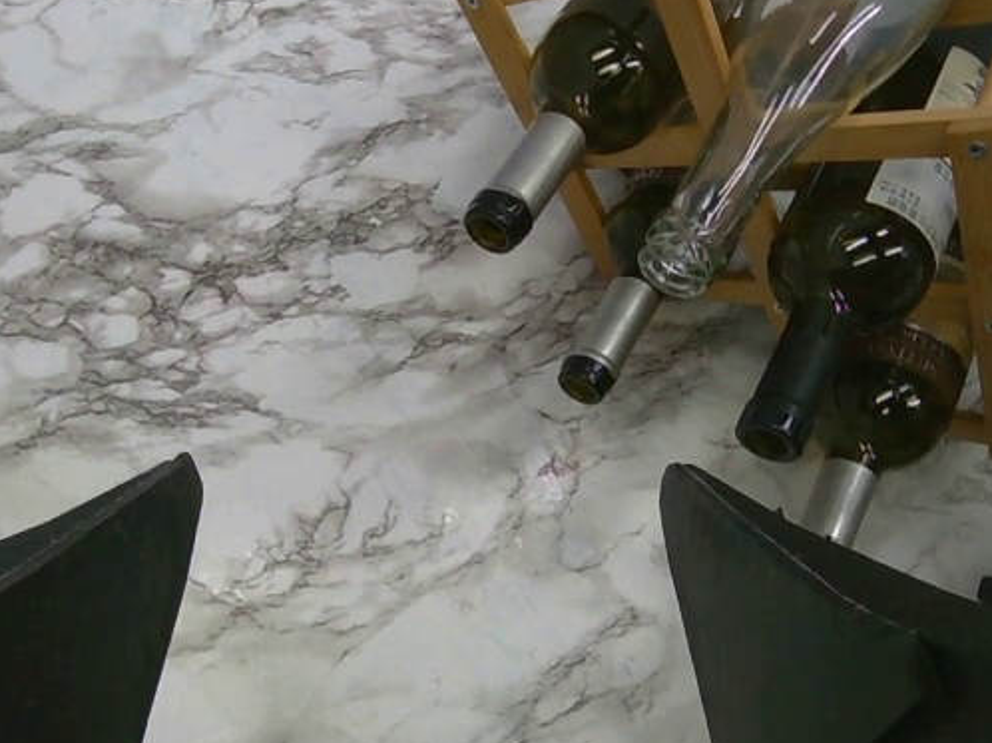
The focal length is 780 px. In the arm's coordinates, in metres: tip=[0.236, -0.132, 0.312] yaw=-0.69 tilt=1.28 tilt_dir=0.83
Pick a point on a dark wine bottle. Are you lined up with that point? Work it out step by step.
Dark wine bottle: pixel (863, 234)
Going straight down, the gripper lands at: (351, 633)
Offset right in the image: about 0.212 m
Offset up in the image: about 0.159 m
Image right, in the arm's axes = (cos(yaw), sin(yaw)) = (cos(-0.69), sin(-0.69)) = (0.771, -0.637)
Image up, in the arm's axes = (-sin(yaw), cos(yaw)) = (0.637, 0.771)
Move = offset right * image right + offset up * image up = 0.212 * (0.771, -0.637) + 0.159 * (0.637, 0.771) = (0.265, -0.012) m
Target = tip + move = (0.236, -0.132) + (0.265, -0.012) = (0.501, -0.144) m
Length of the move = sqrt(0.265^2 + (-0.012)^2) = 0.265 m
Lined up (within 0.02 m)? 0.265 >= 0.02, so no
